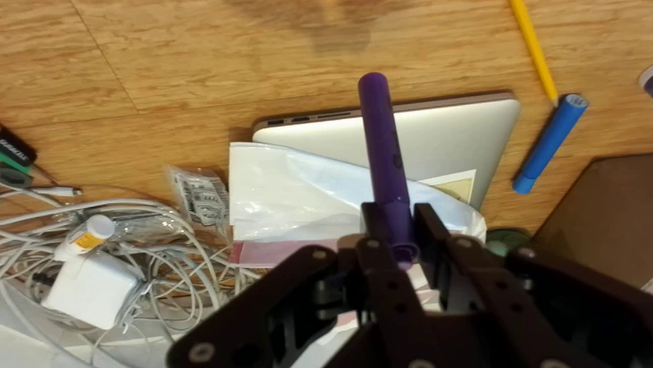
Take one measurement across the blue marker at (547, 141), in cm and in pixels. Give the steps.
Physical size ≈ 11.3 cm
Edges: (515, 190), (580, 95)
Size in pixels = √((580 − 515)² + (190 − 95)²) = 115 px
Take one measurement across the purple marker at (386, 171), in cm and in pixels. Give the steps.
Physical size ≈ 1.5 cm
Edges: (371, 174), (403, 168)
Size in pixels = √((403 − 371)² + (174 − 168)²) = 33 px
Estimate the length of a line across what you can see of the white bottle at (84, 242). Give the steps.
Physical size ≈ 2.4 cm
Edges: (75, 229), (90, 250)
Size in pixels = √((90 − 75)² + (250 − 229)²) = 26 px
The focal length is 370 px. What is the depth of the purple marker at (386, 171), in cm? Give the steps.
Depth = focal length × physical size / size in pixels = 370 × 1.5 / 33 = 16.8 cm
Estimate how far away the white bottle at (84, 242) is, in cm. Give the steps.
Depth = focal length × physical size / size in pixels = 370 × 2.4 / 26 = 34.2 cm
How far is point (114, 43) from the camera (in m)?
0.242
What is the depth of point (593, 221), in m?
0.389
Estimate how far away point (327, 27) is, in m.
0.246
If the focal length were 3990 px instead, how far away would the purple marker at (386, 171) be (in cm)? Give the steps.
Depth = focal length × physical size / size in pixels = 3990 × 1.5 / 33 = 181.4 cm
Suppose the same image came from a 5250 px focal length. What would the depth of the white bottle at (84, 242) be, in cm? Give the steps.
Depth = focal length × physical size / size in pixels = 5250 × 2.4 / 26 = 484.6 cm
